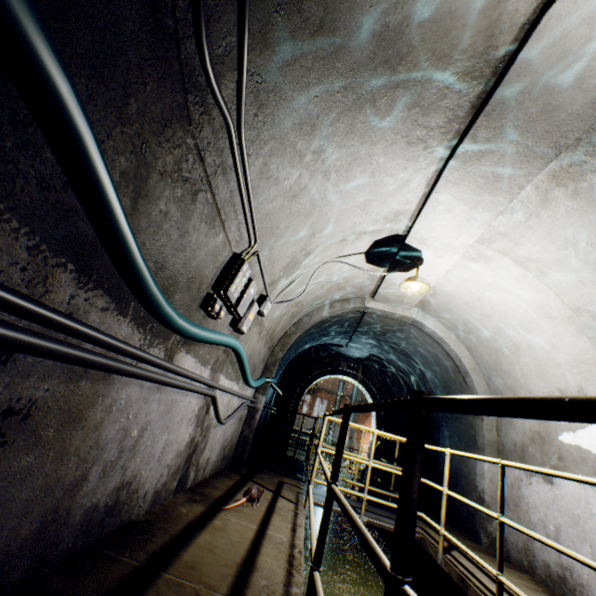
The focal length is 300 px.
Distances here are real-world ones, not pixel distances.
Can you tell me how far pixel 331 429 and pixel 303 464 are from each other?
1855cm

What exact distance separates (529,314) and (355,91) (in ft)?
12.9

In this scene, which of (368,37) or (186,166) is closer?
(186,166)

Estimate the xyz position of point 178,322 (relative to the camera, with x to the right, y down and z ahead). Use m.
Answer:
(-0.75, 0.15, 1.86)

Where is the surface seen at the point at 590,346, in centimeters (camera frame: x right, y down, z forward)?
(354, 59, 360)

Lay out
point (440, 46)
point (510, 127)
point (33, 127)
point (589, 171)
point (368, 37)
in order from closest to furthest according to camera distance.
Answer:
1. point (33, 127)
2. point (368, 37)
3. point (440, 46)
4. point (510, 127)
5. point (589, 171)

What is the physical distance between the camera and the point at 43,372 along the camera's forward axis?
1.18 m

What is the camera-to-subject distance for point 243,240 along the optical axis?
276 centimetres

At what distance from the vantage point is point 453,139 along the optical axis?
286cm

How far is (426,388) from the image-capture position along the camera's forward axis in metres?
8.52

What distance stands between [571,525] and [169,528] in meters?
4.67

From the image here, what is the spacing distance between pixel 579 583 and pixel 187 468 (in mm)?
4645

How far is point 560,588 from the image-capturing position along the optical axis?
362 cm

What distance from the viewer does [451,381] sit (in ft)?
23.1

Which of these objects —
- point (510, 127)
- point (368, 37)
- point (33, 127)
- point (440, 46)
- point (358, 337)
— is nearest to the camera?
point (33, 127)

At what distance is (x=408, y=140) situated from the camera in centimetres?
286

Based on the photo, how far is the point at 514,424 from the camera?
4996mm

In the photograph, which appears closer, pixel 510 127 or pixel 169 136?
pixel 169 136

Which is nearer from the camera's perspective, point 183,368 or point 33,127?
point 33,127

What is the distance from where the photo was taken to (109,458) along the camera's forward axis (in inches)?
72.2

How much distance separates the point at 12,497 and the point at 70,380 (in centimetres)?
48

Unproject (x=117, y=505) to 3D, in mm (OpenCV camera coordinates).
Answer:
(-1265, 1454, 2092)

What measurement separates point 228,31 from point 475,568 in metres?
5.64
